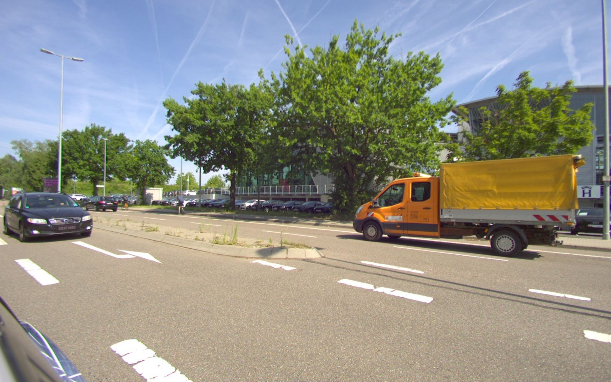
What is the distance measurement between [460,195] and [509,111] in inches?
280

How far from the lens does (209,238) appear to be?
30.0ft

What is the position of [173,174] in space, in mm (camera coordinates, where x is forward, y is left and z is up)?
(42914, 17164, 2060)

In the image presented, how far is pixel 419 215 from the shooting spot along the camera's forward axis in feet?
32.4

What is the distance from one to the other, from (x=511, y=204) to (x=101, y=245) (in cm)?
1115

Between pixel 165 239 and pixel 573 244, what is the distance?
1078 centimetres

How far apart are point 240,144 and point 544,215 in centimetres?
2597

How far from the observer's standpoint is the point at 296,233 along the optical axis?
13.3 m

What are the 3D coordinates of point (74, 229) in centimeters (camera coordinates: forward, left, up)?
(1049, 746, -128)

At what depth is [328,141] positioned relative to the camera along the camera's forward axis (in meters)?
19.2

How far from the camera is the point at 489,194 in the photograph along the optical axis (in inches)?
336

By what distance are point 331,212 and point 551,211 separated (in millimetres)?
15437

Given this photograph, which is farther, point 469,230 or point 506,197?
point 469,230

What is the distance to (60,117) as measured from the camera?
2076 cm

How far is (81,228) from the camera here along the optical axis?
35.6 feet

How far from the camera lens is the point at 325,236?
41.9 feet

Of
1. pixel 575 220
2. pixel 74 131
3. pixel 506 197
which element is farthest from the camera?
pixel 74 131

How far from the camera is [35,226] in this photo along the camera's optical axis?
32.3ft

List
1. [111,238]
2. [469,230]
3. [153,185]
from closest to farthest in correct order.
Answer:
[469,230] < [111,238] < [153,185]

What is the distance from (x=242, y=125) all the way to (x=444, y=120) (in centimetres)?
1497

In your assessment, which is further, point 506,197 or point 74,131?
point 74,131

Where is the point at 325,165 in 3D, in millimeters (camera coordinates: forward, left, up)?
(18798, -1431, 1416)

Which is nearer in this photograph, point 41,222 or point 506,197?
point 506,197
